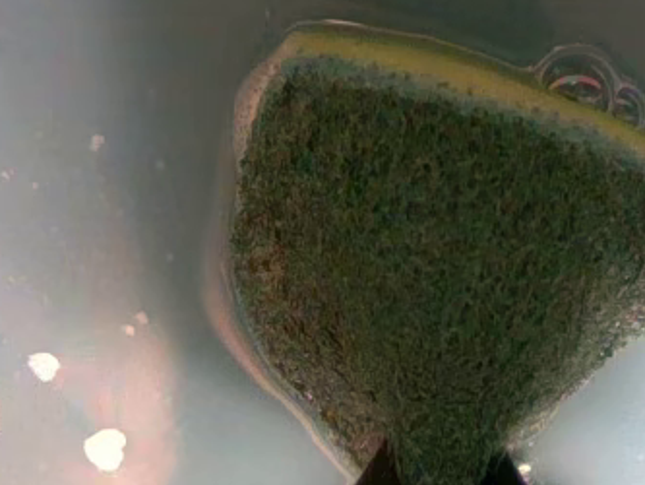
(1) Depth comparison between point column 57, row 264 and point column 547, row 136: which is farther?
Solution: Point column 57, row 264 is more distant.
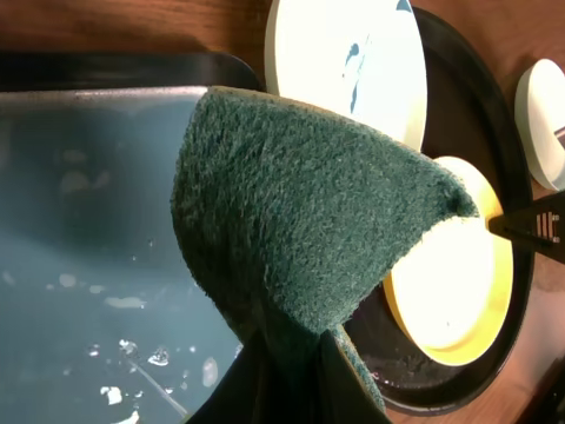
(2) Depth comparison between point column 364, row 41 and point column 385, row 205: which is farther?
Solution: Point column 364, row 41 is more distant.
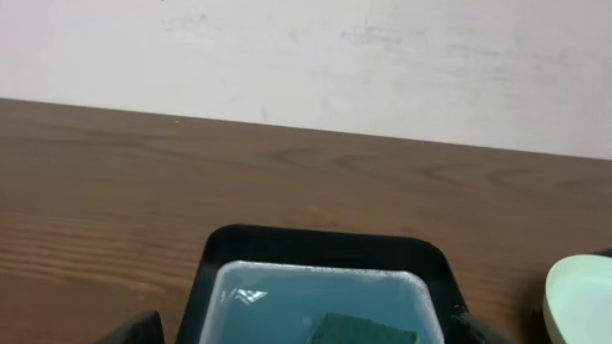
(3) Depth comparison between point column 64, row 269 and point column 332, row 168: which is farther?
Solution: Point column 332, row 168 is more distant.
